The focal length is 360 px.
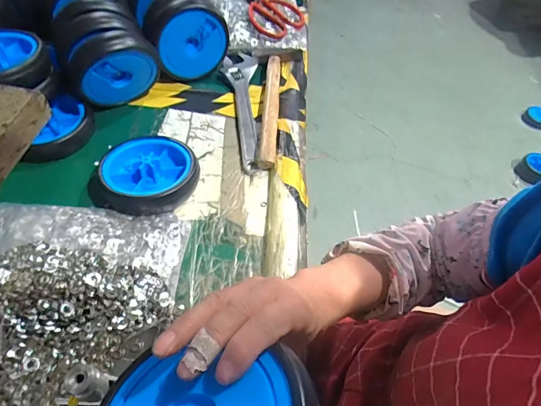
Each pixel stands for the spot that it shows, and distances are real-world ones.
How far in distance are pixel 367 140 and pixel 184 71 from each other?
114.1 centimetres

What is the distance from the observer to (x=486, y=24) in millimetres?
2244

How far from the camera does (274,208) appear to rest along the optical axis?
0.509m

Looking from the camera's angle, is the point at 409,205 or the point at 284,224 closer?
the point at 284,224

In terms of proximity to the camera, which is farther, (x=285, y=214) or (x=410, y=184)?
(x=410, y=184)

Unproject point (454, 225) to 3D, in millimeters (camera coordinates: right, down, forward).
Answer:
(182, 22, 360)

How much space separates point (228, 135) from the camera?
0.601 m

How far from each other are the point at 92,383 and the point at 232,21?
65.6 cm

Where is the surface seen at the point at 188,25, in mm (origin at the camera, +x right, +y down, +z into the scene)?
(-134, -292, 598)

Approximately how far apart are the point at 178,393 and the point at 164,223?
0.933 feet

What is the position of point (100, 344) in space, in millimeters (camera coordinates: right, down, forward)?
(-178, 147, 380)

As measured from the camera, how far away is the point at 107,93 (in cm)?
57.6

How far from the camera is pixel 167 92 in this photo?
64.7cm

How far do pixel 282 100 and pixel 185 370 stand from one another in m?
0.522

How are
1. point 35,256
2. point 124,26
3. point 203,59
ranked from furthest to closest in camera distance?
point 203,59, point 124,26, point 35,256

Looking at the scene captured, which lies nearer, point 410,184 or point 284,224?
point 284,224

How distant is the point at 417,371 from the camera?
300 mm

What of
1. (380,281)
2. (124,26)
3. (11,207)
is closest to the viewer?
(380,281)

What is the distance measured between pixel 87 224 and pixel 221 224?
0.547ft

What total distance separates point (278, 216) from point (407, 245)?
0.184 meters

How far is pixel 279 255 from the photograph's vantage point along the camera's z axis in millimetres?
456

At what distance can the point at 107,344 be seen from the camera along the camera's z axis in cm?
38.1

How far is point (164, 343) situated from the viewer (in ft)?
0.717
